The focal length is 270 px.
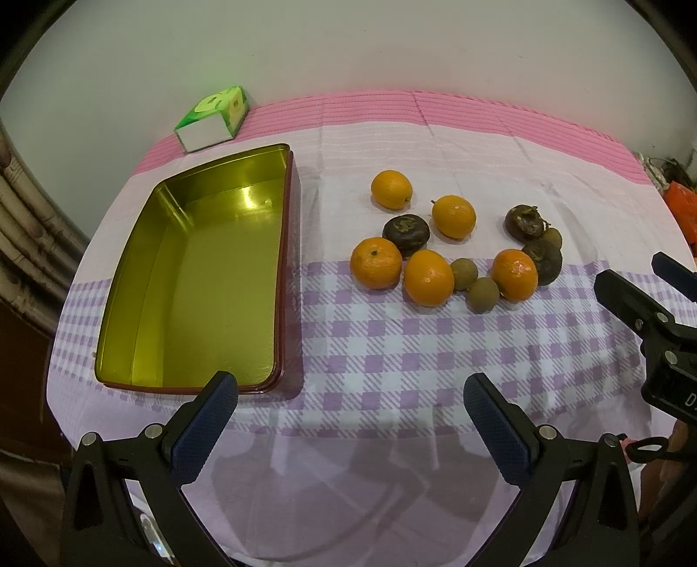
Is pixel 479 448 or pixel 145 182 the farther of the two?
pixel 145 182

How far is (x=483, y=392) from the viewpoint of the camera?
85 millimetres

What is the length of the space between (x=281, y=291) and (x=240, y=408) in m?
0.09

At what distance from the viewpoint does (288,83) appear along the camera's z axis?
1.225 ft

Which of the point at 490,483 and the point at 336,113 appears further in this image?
the point at 336,113

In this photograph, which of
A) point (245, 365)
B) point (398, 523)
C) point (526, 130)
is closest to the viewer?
point (398, 523)

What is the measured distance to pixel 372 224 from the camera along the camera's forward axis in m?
0.24

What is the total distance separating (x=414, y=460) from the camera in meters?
0.15

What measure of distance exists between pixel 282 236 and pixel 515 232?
0.21m

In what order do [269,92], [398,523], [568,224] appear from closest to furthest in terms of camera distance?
1. [398,523]
2. [568,224]
3. [269,92]

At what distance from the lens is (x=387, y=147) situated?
29.6 cm

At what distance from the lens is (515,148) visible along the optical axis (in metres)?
0.29

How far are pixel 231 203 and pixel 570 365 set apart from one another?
0.37 metres

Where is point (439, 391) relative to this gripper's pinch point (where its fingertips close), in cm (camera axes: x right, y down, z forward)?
(6.1, 3.1, 3.6)

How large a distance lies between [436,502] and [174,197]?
0.40 m

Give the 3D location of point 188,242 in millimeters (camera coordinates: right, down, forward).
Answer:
(-175, -58, 250)

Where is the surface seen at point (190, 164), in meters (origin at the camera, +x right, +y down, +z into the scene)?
(-0.256, -0.210, 0.336)

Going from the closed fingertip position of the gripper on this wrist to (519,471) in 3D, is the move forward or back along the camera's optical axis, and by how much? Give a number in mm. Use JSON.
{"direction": "back", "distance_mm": 75}

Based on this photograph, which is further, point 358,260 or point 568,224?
point 568,224

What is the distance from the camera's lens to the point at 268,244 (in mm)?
236

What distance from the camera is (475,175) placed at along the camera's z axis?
0.866ft

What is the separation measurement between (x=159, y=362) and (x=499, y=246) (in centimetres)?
32.6

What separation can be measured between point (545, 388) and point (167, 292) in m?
0.35

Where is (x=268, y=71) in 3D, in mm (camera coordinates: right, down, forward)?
(-150, -410, 347)

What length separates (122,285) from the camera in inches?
7.38

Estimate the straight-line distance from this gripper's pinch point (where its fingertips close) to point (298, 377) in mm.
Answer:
51

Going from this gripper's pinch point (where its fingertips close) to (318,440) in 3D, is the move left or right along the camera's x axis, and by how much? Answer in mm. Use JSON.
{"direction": "left", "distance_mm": 21}
